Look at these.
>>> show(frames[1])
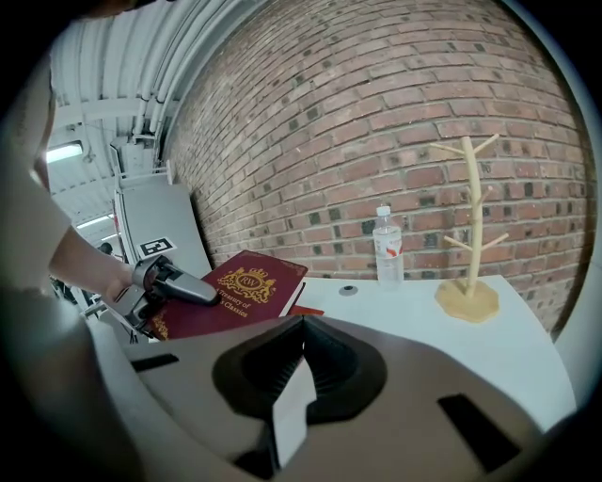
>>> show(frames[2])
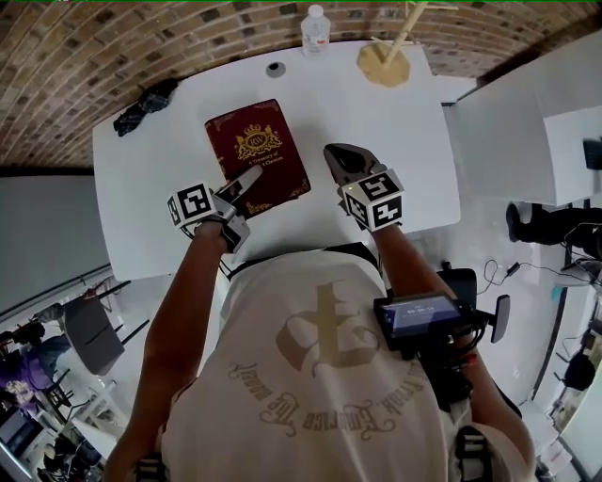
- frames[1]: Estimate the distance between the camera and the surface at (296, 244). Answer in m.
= 0.580
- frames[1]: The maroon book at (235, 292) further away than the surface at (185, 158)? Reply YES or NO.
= NO.
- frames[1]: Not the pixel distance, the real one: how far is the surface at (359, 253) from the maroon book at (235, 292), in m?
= 0.388
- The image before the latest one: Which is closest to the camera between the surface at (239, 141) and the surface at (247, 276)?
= surface at (247, 276)
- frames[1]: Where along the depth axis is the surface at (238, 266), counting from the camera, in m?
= 0.244
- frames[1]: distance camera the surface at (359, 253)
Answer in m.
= 0.452
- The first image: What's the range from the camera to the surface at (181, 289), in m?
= 0.154
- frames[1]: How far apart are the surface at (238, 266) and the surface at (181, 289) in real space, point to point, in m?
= 0.104
